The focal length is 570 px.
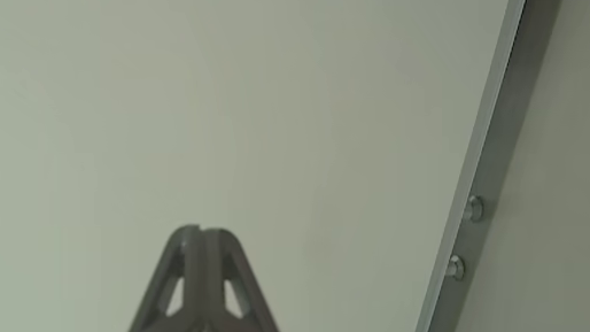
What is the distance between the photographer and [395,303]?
852mm

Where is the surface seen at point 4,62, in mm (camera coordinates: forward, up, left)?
(573, 114, 314)

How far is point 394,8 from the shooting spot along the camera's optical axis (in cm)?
66.2

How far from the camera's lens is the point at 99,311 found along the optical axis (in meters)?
0.733

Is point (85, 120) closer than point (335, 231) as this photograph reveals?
Yes

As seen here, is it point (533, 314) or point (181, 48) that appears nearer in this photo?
point (181, 48)

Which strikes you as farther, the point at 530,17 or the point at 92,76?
the point at 530,17

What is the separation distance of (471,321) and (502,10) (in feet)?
1.488

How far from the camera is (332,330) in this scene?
848 mm

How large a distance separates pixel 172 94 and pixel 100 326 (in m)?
0.349

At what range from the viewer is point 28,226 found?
65.4 centimetres

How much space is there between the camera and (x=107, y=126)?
0.635 metres

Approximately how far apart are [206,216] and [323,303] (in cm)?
23.1

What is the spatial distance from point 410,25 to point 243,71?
19.2 cm

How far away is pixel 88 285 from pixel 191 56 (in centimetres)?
33.4

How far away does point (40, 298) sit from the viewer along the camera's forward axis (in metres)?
0.699

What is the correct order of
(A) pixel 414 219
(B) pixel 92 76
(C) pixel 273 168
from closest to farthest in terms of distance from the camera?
1. (B) pixel 92 76
2. (C) pixel 273 168
3. (A) pixel 414 219

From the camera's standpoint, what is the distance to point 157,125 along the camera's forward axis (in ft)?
2.136

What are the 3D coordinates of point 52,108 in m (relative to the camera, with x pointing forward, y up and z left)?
(0.607, 0.066, 0.274)

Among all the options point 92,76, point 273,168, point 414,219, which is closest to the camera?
point 92,76

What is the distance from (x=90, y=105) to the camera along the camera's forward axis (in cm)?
61.9

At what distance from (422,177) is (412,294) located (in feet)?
0.626

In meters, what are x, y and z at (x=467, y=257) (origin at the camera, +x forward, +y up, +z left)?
(0.907, -0.141, -0.256)
